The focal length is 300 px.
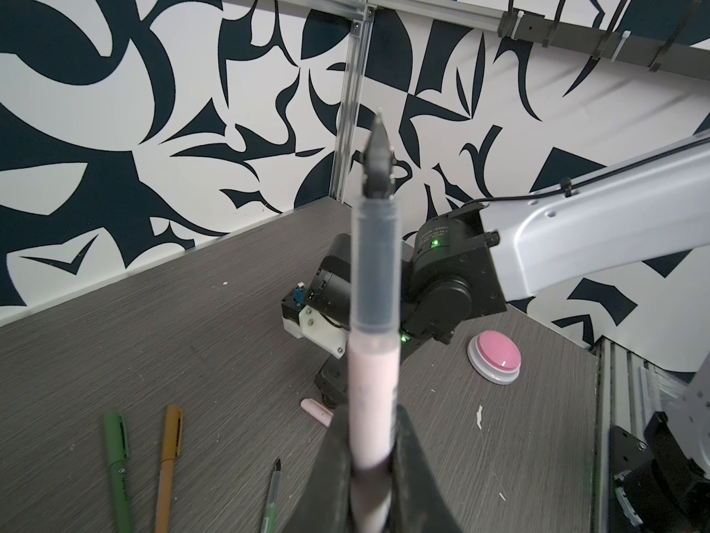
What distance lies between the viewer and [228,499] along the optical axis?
1.054 ft

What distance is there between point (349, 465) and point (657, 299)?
71.4 cm

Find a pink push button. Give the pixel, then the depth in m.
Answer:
(495, 355), 0.482 m

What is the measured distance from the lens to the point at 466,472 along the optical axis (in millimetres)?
375

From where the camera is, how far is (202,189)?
58.3 cm

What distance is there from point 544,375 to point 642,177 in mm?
436

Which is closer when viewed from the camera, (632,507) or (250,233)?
(632,507)

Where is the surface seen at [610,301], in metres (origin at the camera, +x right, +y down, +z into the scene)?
(0.508, 0.065, 0.571)

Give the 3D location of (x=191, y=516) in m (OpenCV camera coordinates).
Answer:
(-0.159, 0.227, 0.307)

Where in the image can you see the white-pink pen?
(374, 276)

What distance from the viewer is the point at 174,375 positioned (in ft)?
1.33

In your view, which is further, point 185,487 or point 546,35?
point 546,35

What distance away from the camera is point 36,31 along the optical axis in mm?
342

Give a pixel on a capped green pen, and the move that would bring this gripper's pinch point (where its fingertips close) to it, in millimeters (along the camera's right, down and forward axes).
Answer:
(118,461), offset (-244, 137, 225)

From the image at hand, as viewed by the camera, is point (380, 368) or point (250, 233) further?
point (250, 233)

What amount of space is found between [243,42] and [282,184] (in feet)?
0.93

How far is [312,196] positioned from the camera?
841 millimetres

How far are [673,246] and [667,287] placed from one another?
1.595ft

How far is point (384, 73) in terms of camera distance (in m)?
0.68

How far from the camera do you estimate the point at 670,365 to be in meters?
0.55
